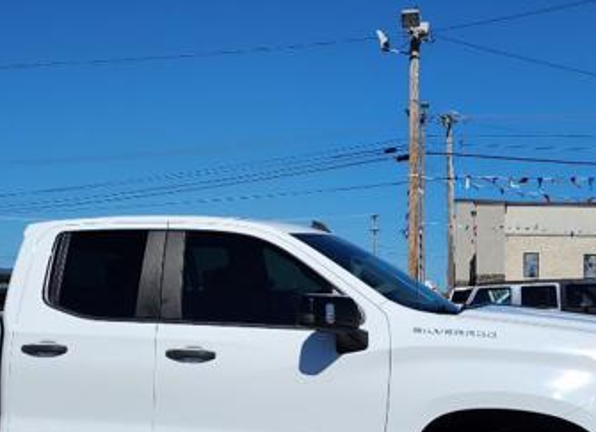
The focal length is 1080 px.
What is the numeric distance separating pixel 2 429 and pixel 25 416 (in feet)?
0.49

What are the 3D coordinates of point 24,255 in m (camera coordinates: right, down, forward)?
(-1.57, 0.23, 6.10)

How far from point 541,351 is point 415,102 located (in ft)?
78.1

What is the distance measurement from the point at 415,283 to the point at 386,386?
1056mm

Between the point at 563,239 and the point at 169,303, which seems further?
the point at 563,239

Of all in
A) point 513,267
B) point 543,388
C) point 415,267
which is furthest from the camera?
point 513,267

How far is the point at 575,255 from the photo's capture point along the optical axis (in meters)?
55.6

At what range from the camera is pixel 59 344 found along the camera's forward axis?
5.80 metres

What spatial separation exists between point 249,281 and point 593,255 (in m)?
51.7

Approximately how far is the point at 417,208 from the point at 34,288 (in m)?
22.9

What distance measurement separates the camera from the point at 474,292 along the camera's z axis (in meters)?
28.8

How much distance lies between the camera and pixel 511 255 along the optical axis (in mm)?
55629

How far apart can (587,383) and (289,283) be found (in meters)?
1.56

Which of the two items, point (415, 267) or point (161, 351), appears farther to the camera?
point (415, 267)

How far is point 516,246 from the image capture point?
5571 cm

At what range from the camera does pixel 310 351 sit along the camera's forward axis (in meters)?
5.55

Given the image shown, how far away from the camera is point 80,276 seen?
19.7 feet

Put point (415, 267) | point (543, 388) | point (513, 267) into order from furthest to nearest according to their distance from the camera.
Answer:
point (513, 267) > point (415, 267) > point (543, 388)

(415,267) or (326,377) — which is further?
(415,267)

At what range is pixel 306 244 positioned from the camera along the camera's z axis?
5.91 m

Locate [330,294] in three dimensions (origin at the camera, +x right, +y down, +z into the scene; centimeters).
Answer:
(16, 40, 552)

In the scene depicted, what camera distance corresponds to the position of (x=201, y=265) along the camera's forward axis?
5.94 meters

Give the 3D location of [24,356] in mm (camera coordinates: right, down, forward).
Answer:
(-1494, 770, 5814)
